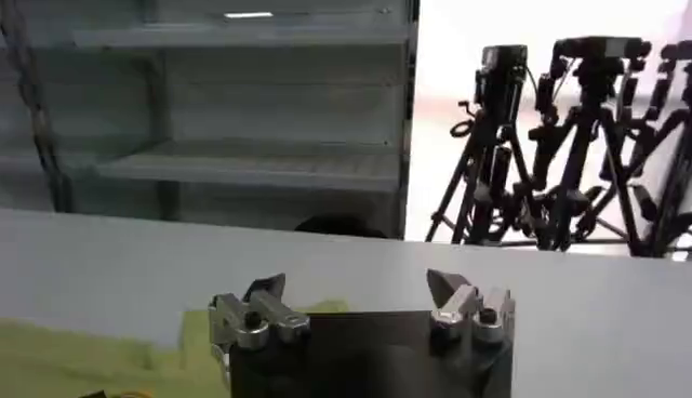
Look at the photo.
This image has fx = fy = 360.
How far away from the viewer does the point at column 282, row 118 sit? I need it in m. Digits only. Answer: 1.288
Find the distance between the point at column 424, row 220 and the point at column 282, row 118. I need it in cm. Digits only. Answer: 64.3
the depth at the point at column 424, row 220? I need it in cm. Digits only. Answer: 135.7
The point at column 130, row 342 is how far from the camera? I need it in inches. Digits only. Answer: 11.8
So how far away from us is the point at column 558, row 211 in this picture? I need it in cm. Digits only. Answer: 100.9
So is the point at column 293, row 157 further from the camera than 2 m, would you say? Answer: no
